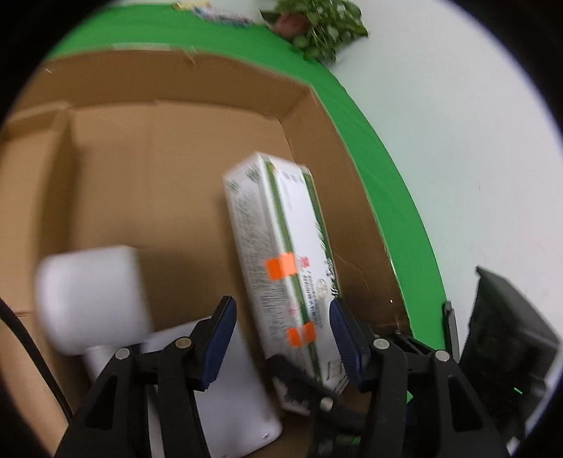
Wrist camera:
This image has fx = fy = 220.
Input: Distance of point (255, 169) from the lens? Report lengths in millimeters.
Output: roughly 131 mm
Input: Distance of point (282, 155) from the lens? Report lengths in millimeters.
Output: roughly 229 mm
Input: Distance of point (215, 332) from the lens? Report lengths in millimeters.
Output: roughly 84 mm
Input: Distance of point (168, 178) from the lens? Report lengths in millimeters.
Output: roughly 149 mm
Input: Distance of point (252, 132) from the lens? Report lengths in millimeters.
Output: roughly 215 mm
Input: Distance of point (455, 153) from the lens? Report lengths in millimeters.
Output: roughly 404 mm
